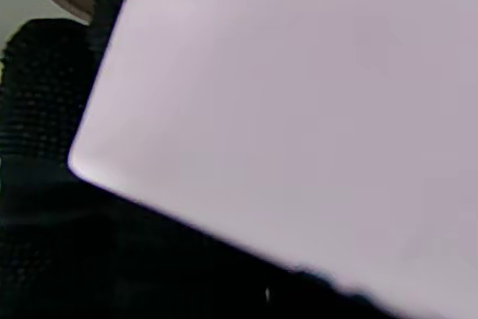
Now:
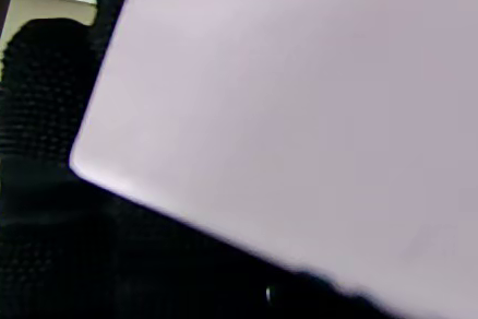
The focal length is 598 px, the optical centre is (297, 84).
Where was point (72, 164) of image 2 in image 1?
on the gripper
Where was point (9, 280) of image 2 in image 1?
on the gripper
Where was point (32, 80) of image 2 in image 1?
on the gripper
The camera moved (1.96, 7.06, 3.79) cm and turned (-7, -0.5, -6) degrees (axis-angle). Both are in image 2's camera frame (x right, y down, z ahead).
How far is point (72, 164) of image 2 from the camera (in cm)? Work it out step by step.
In image 1: it moves with the camera, so can't triangulate
Depth ≈ 8.8 cm
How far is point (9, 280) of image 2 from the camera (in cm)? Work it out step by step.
In image 1: it moves with the camera, so can't triangulate
Depth ≈ 8.8 cm
